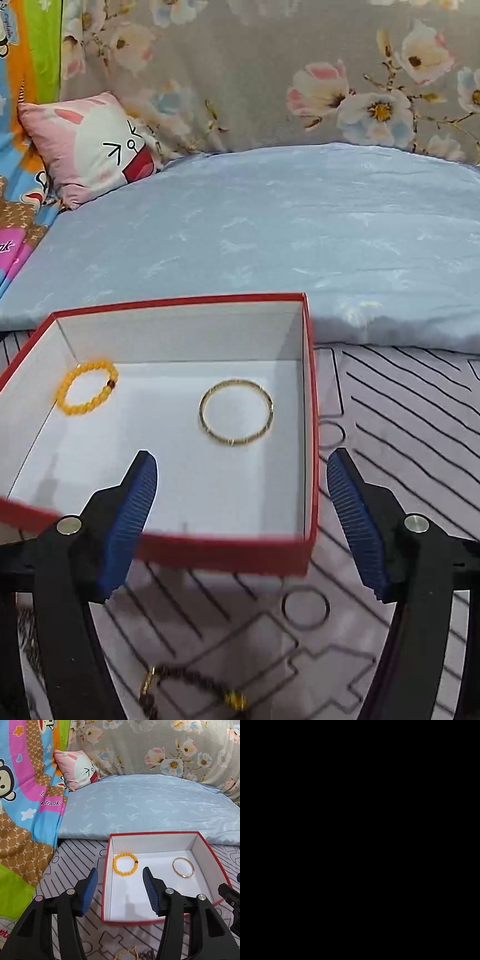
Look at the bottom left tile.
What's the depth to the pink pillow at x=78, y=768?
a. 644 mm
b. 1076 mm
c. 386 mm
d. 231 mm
a. 644 mm
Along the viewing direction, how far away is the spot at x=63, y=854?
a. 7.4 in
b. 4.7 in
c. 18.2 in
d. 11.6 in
d. 11.6 in
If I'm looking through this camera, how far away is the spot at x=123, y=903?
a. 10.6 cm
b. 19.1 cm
b. 19.1 cm
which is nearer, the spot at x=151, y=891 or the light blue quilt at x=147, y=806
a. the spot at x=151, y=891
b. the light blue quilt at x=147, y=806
a. the spot at x=151, y=891
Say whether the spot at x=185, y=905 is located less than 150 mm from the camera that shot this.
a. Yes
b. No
a. Yes
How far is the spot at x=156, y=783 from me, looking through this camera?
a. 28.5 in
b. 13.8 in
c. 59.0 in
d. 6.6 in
a. 28.5 in
